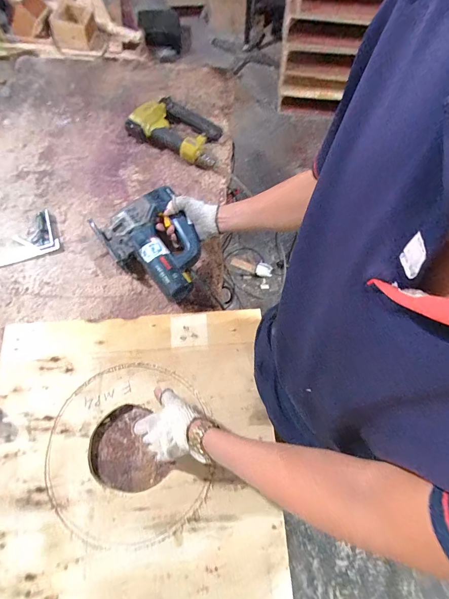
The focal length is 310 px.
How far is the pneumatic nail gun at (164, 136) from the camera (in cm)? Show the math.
Opposite edges: (125, 121), (215, 162)
Real span ≈ 25.5 cm
Span in pixels = √((215 - 125)² + (162 - 121)²) = 99 px
Distance from the camera = focal length · real span / span in pixels = 310 · 25.5 / 99 = 79.8 cm
